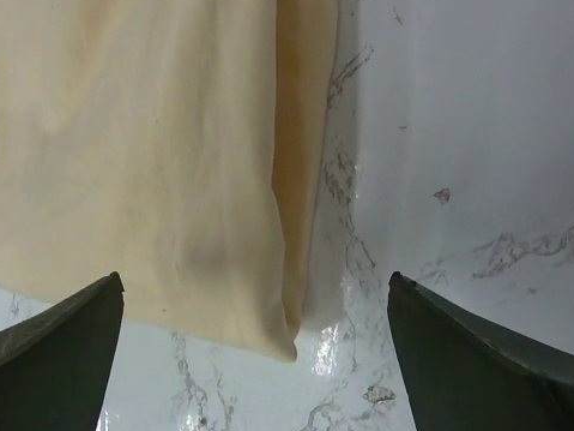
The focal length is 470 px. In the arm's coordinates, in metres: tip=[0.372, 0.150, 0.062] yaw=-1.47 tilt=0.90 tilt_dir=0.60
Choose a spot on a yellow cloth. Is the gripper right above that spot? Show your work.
Yellow cloth: pixel (122, 107)
Where the gripper would land: (276, 279)
Offset right in the image ≈ -0.059 m
Offset up in the image ≈ 0.061 m
Image right, in the arm's axes = (cos(yaw), sin(yaw)) = (cos(-1.47), sin(-1.47)) = (0.101, -0.995)
Image up, in the arm's axes = (-sin(yaw), cos(yaw)) = (0.995, 0.101)
Move = offset right · image right + offset up · image up = -0.059 · (0.101, -0.995) + 0.061 · (0.995, 0.101) = (0.055, 0.065) m
Goal = tip + move = (0.372, 0.150) + (0.055, 0.065) = (0.427, 0.215) m
Length of the move = √(0.055² + 0.065²) = 0.085 m
Lined up (within 0.02 m)? 0.085 ≥ 0.02, so no
